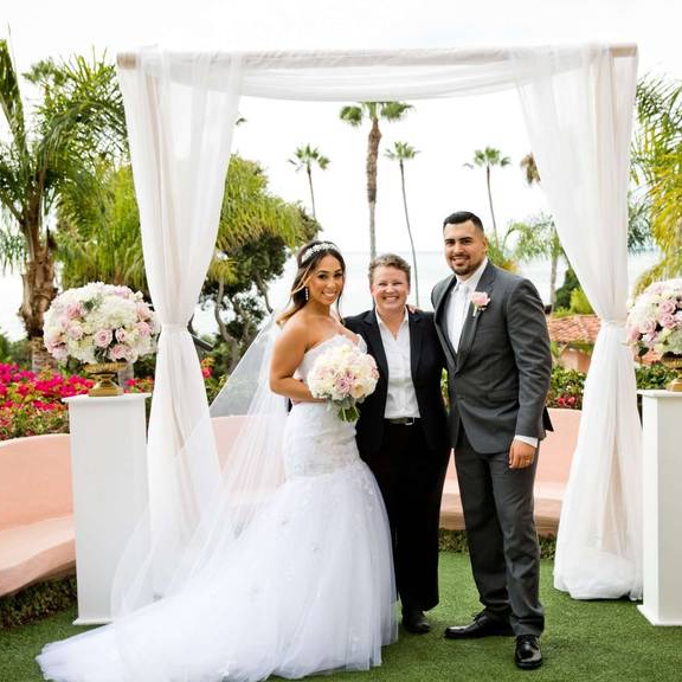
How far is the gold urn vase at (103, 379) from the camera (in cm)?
455.5
